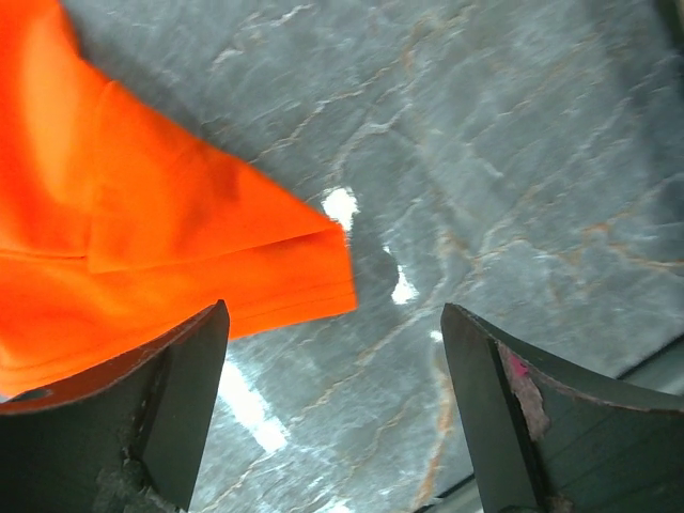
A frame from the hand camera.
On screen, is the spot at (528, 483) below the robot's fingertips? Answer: Yes.
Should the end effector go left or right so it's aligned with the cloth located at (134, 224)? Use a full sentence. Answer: The lateral correction needed for the cloth located at (134, 224) is to the left.
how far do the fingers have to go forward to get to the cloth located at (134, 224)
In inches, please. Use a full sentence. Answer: Along where the gripper points, the separation between its tips and the cloth located at (134, 224) is 1.2in.
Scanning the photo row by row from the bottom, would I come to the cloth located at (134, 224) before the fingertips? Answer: No.
